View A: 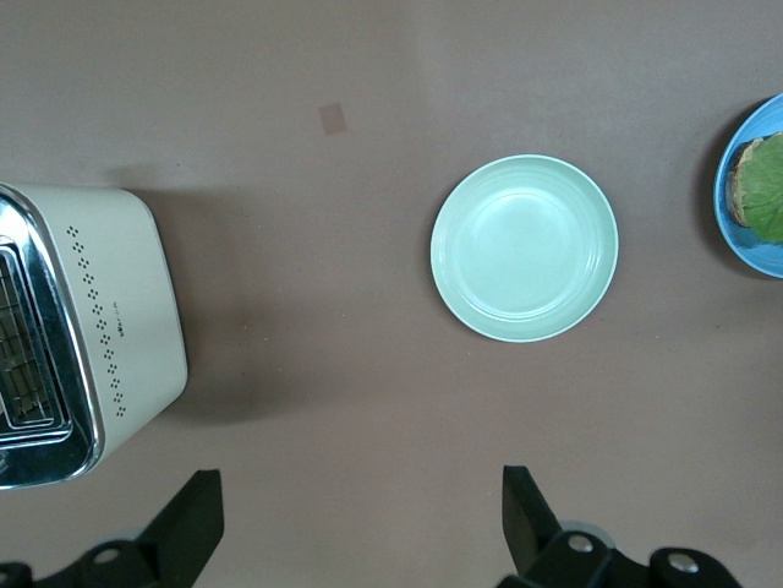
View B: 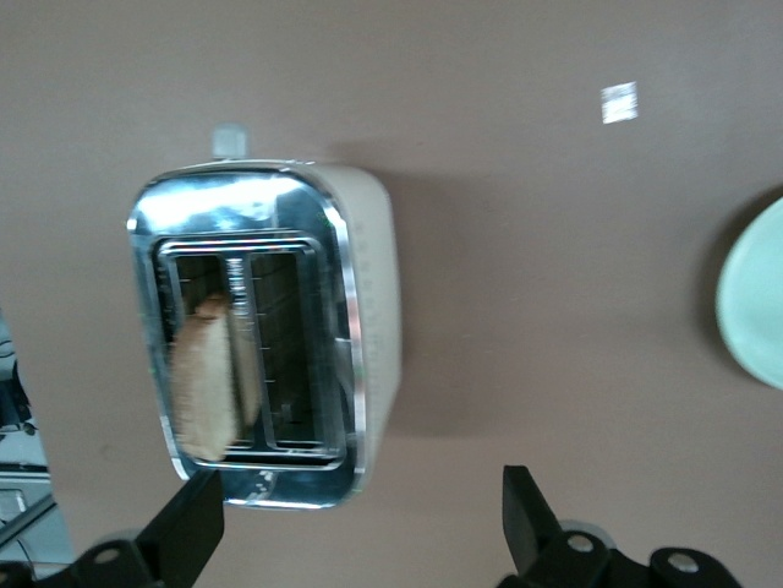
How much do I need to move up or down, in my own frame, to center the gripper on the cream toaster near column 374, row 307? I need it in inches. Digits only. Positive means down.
-1.6

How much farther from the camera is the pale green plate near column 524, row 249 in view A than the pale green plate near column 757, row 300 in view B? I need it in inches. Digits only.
3.7

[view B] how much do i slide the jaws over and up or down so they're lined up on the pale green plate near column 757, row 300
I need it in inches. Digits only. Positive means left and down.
(-13.3, -1.5)

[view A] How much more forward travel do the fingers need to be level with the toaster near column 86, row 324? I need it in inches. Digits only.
8.6

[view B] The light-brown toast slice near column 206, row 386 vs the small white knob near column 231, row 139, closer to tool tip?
light-brown toast slice

